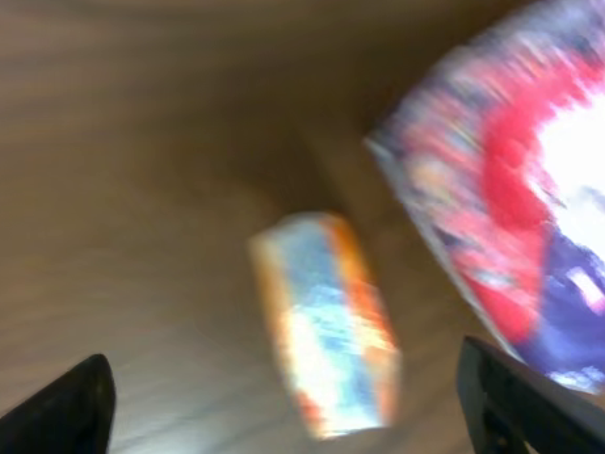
Prompt: In this picture, how far from the camera is the spot at pixel <309, 366>? (in inches)
Response: Maybe 6.1 inches.

Prompt: Could you work out the distance between the spot at pixel <309, 366> and the spot at pixel <46, 315>? (in inches)
Response: Around 4.6 inches.

Prompt: how far away is the spot at pixel <46, 315> from the camera in this shot
(in inches)
Response: Roughly 7.0 inches from the viewpoint.

Prompt: Say how far the spot at pixel <431, 362> is from the spot at pixel <504, 312>. (in inches)
Response: ~2.1 inches

Prompt: I need to know: is the spot at pixel <504, 312> nearer the camera than the spot at pixel <498, 17> is?
Response: Yes.

Prompt: Find the depth of the spot at pixel <469, 320>. (in inches)
Response: Approximately 8.1 inches.

